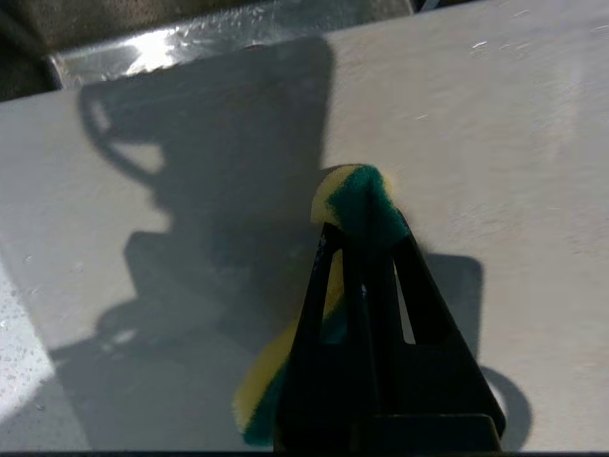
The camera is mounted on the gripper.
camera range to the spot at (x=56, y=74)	18.6 in
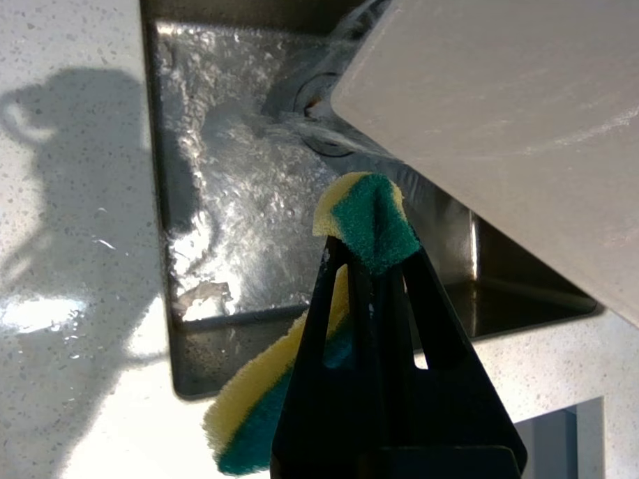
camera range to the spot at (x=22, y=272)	12.9 in
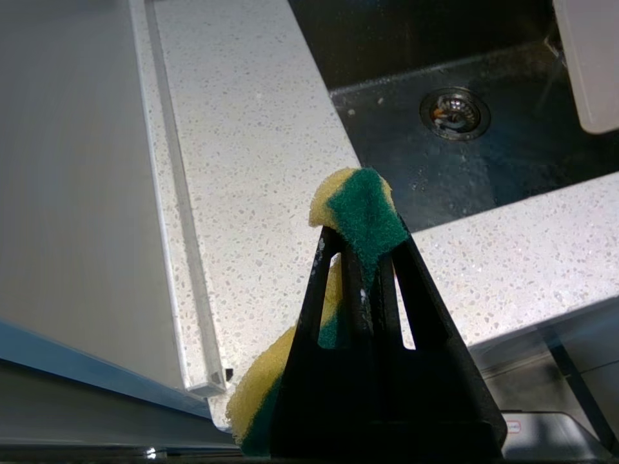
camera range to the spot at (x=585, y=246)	13.5 in
